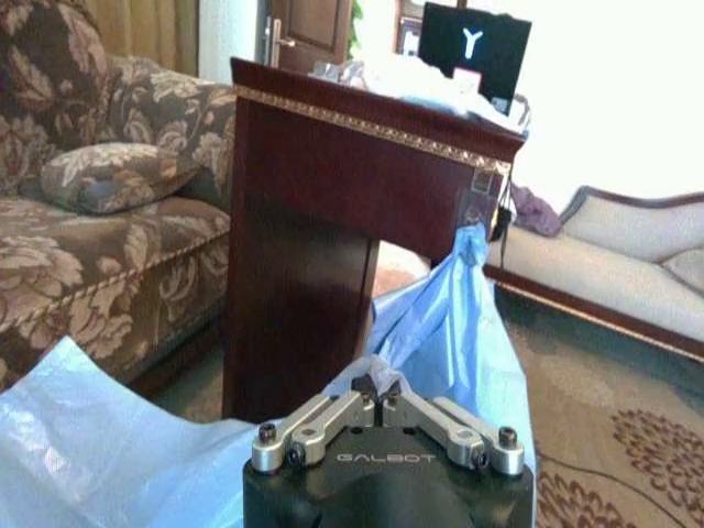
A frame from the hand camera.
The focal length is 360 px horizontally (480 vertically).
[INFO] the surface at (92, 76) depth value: 128 centimetres
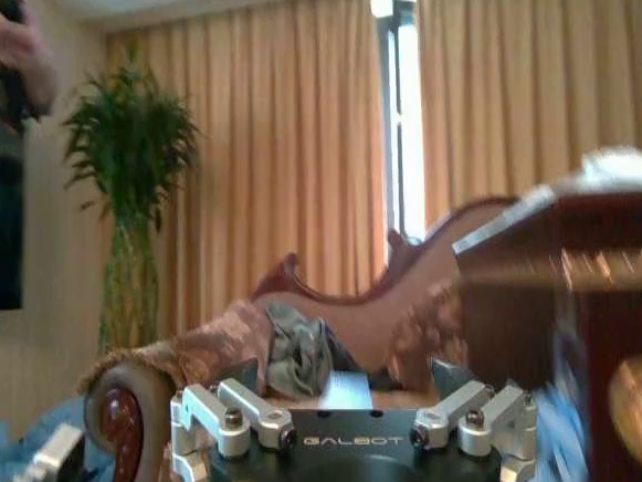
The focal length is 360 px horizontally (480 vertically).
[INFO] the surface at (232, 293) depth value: 272 centimetres
